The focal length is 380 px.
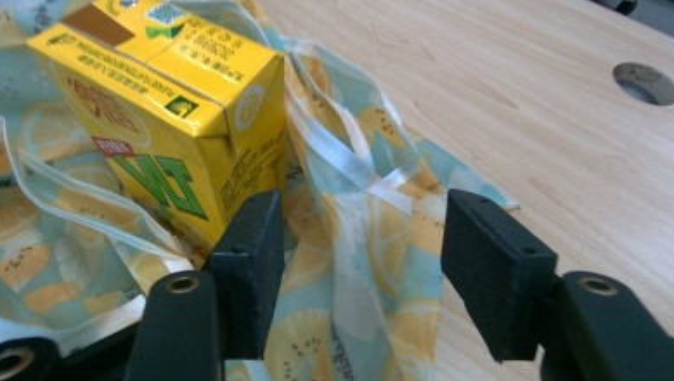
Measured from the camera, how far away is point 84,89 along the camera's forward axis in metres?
0.110

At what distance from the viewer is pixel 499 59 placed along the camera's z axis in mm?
297

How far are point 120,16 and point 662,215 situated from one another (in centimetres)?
29.4

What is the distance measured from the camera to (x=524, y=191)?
22.8 centimetres

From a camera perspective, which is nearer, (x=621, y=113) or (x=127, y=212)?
(x=127, y=212)

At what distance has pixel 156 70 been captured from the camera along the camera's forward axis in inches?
4.07

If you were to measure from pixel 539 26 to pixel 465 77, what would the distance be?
109 mm

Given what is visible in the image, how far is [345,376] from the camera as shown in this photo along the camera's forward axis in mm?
158

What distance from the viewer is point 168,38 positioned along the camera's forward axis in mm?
110

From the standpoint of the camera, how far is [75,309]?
0.170 metres

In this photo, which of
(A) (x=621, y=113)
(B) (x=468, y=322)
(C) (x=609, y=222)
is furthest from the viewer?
(A) (x=621, y=113)

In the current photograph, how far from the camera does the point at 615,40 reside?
327 mm

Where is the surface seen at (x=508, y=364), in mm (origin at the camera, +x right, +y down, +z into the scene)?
(79, 80, 173)

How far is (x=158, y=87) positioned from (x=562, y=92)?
0.286 m

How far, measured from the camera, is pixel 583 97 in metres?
0.281

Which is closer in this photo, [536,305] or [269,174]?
[536,305]

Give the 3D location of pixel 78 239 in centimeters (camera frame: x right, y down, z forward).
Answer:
(-12.6, 2.4, 18.0)

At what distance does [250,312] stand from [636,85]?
0.351 m

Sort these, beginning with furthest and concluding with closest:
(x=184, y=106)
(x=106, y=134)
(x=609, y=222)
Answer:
(x=609, y=222) > (x=106, y=134) > (x=184, y=106)

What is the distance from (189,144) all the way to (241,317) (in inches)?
2.01

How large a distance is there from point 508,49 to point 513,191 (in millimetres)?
143

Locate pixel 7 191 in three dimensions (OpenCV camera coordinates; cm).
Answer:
(-16.5, 0.0, 18.5)

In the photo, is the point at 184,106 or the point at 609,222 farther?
the point at 609,222
